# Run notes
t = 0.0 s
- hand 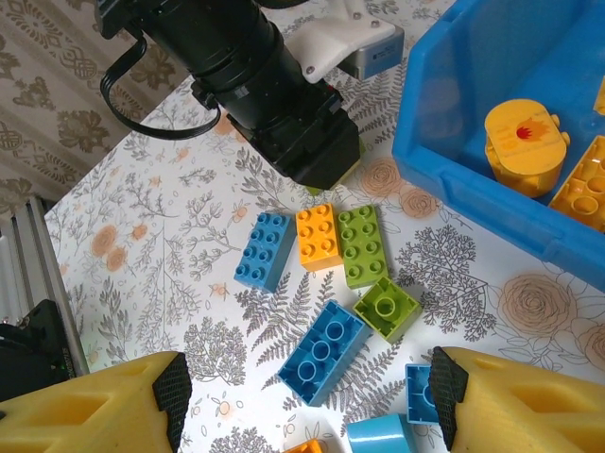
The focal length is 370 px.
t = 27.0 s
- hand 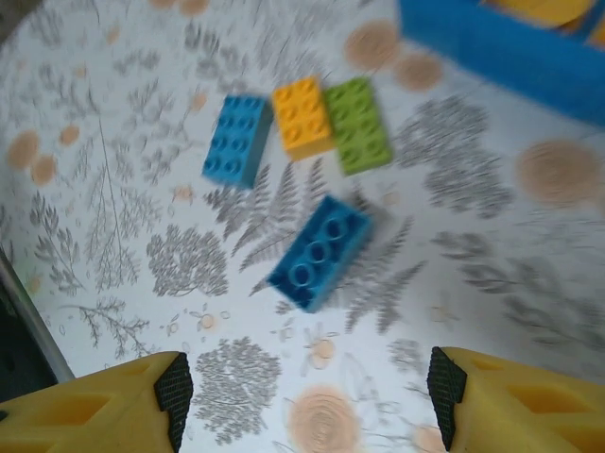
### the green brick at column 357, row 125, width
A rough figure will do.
approximately 33 millimetres

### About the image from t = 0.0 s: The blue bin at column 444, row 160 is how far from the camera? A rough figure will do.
approximately 233 millimetres

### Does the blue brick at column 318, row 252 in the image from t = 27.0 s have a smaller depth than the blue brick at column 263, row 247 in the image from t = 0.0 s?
yes

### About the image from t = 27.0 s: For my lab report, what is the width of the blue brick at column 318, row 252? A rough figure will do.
approximately 32 millimetres

